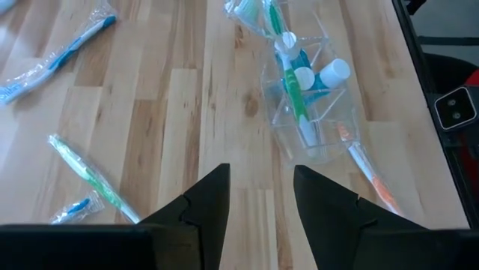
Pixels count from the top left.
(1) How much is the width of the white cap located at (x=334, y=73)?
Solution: 2.2cm
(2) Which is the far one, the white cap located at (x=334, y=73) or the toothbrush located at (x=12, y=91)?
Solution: The toothbrush
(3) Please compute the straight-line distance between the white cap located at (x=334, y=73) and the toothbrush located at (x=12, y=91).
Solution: 38.2cm
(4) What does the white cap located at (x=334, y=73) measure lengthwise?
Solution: 3.1cm
